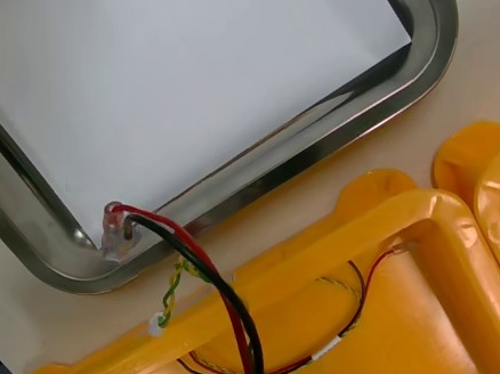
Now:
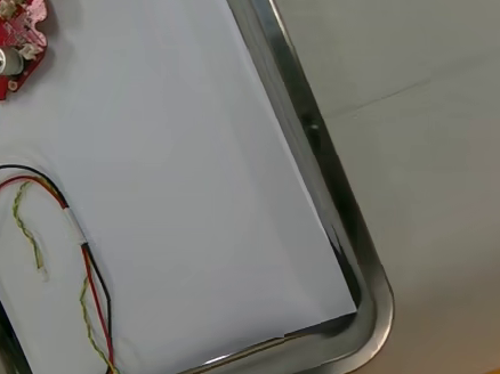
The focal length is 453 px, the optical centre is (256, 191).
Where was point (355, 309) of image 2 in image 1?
[409, 39]
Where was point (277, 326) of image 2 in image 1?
[325, 83]
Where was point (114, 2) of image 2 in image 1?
out of view
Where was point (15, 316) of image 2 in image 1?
[27, 138]
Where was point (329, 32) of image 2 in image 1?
out of view
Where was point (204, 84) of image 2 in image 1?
out of view
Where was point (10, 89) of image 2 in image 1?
out of view
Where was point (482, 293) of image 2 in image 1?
out of view
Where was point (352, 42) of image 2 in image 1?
out of view
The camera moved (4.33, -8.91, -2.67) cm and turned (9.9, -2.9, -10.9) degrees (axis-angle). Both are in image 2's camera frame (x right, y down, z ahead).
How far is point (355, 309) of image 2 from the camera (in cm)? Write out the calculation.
Match in image 1: (409, 39)
Lens distortion: small
Corrected for the turn = (409, 39) rotated by (-9.9, 2.9, 10.9) degrees = (447, 152)
Shift in y = 152 − 309 = -157 px
Pixels from centre = 152 − 191 = -39 px
Depth = (focal length × move down − pixels from centre × move ahead) / shift = (453 × (-8.91) − (-39) × (-2.67)) / (-157) = (-4036.23 − 104.13) / (-157) = -4140.36 / (-157) = 26.4 cm
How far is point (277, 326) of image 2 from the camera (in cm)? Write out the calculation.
Match in image 1: (325, 83)
Lens distortion: small
Corrected for the turn = (325, 83) rotated by (-9.9, 2.9, 10.9) degrees = (358, 179)
Shift in y = 179 − 326 = -147 px
Pixels from centre = 179 − 191 = -12 px
Depth = (focal length × move down − pixels from centre × move ahead) / shift = (453 × (-8.91) − (-12) × (-2.67)) / (-147) = (-4036.23 − 32.04) / (-147) = -4068.27 / (-147) = 27.7 cm
